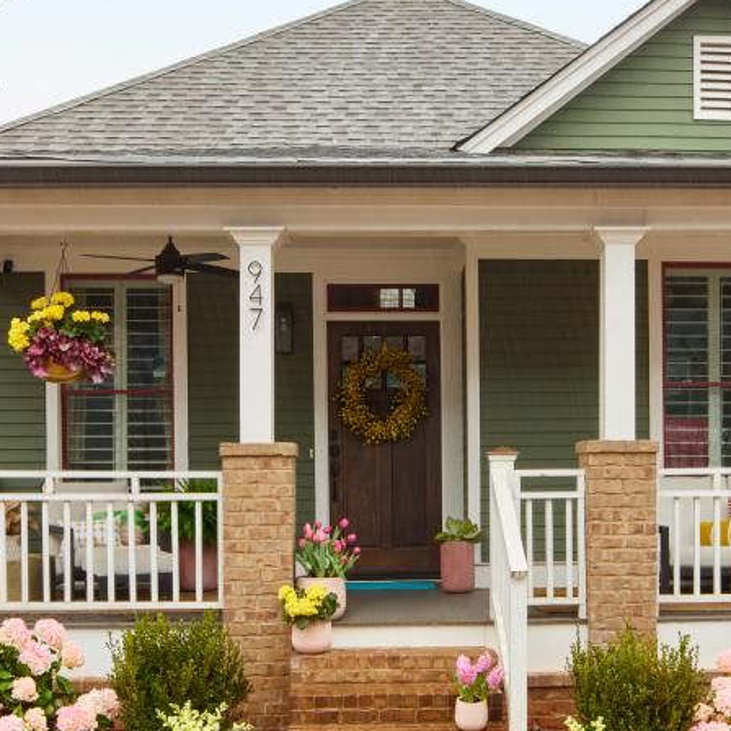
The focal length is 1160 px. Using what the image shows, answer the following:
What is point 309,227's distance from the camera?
7344 millimetres

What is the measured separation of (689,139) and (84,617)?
561 cm

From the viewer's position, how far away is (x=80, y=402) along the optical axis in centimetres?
940

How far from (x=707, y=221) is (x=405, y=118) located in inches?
133

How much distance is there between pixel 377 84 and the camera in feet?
34.3

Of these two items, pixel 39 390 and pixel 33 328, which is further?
pixel 39 390

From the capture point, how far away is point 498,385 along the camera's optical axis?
9.06 m

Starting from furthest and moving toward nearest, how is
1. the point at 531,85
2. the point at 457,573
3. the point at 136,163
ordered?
1. the point at 531,85
2. the point at 457,573
3. the point at 136,163

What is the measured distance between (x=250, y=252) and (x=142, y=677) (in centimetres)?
259

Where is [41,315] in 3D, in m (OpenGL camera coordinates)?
(-2.09, 0.32, -7.64)

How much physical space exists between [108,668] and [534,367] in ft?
12.8

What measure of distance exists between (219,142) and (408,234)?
264 centimetres

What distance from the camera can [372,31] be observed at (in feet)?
37.8

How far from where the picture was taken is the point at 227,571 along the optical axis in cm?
704

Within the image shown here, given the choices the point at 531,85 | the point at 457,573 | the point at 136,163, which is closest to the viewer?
the point at 136,163

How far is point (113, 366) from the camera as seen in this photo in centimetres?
854

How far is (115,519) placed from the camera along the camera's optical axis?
26.5ft

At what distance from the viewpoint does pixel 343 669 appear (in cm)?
689

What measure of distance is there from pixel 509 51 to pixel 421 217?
177 inches

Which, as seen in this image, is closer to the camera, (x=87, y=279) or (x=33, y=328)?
(x=33, y=328)

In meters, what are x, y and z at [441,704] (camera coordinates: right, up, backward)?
(0.44, -1.95, -6.71)

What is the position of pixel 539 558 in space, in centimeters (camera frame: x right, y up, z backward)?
(136, -151, -906)

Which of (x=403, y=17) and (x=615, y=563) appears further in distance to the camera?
(x=403, y=17)
